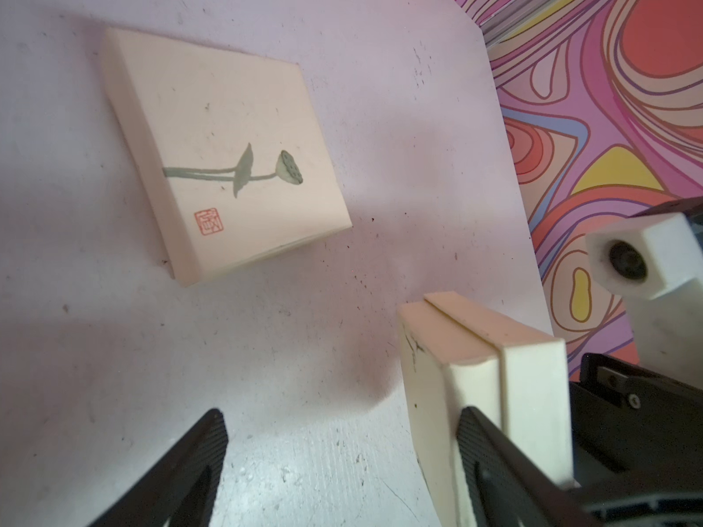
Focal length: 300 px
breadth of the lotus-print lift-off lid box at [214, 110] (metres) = 0.089
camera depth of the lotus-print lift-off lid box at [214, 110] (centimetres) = 12.1
